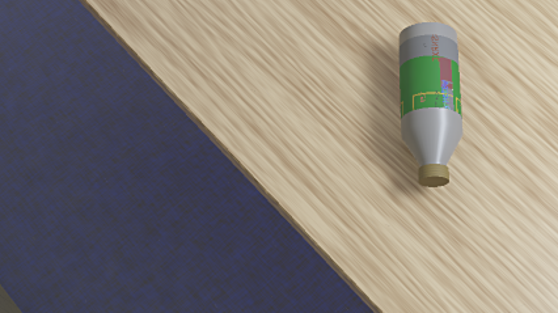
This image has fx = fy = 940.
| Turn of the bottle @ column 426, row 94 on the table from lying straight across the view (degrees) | 88 |
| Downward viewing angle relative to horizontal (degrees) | 67 |
